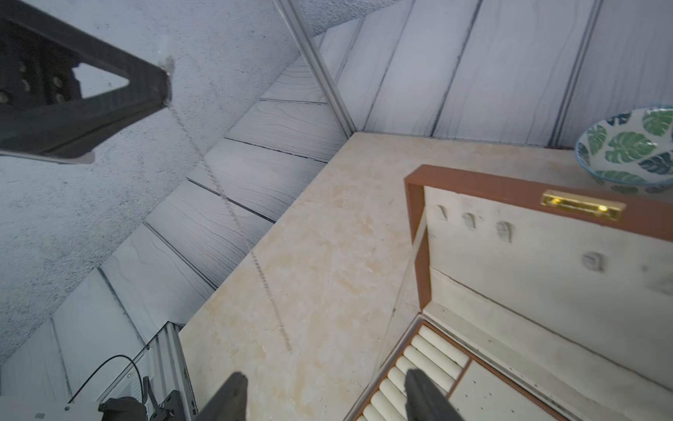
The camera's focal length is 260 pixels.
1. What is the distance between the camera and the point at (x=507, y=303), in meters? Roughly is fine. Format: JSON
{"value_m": 0.23}
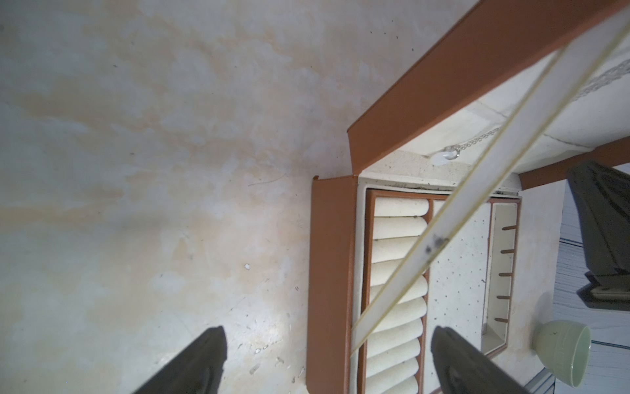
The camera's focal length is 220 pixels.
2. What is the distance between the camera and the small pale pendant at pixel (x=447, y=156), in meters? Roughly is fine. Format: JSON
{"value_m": 0.15}
